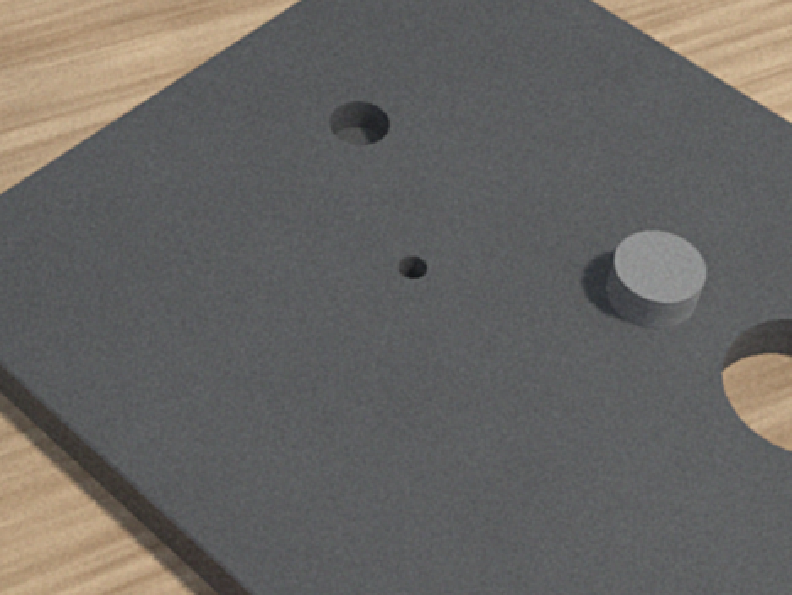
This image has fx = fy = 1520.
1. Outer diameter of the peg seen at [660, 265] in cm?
about 1.9 cm
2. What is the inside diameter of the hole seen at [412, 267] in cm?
about 0.6 cm
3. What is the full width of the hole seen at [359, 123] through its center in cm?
about 1.4 cm
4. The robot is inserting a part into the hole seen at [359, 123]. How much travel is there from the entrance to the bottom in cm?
about 0.8 cm
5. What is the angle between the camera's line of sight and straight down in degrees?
about 38 degrees
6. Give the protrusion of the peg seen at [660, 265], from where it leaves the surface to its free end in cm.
about 0.9 cm
